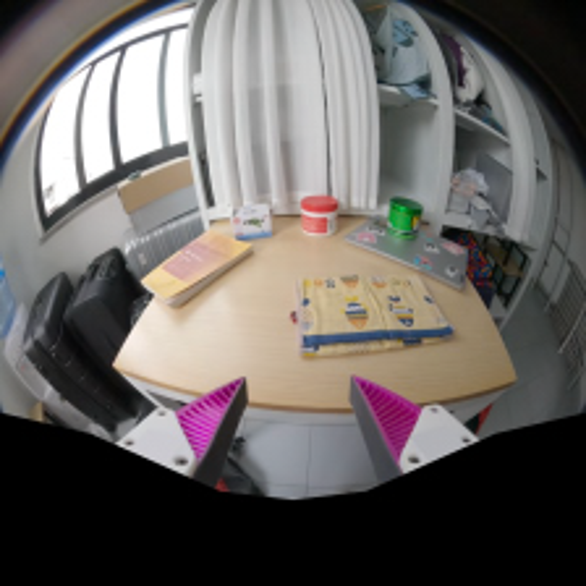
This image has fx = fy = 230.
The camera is 10.8 inches above the tabletop.
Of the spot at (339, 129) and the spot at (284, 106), the spot at (284, 106) is higher.
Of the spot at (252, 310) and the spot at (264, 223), the spot at (264, 223) is higher.
